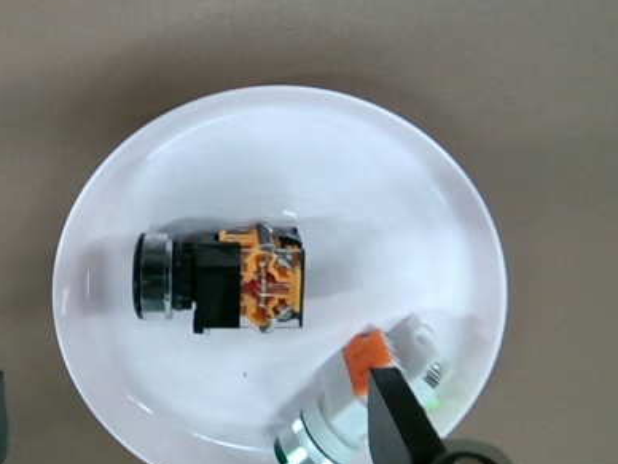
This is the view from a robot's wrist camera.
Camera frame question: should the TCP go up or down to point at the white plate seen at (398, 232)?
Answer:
up
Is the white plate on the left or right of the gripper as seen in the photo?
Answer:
right
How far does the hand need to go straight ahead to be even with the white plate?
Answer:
about 96 millimetres
